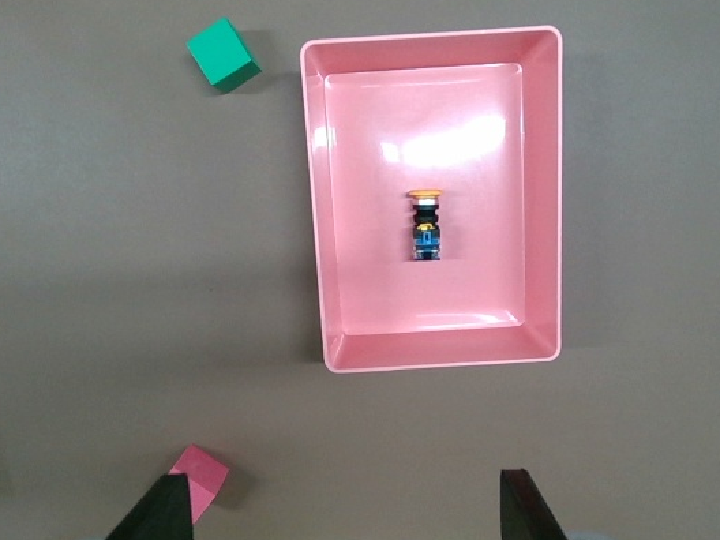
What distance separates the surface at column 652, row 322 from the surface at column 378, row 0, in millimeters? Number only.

482

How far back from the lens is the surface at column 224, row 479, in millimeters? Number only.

649

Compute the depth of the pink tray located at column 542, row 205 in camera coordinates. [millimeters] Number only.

541

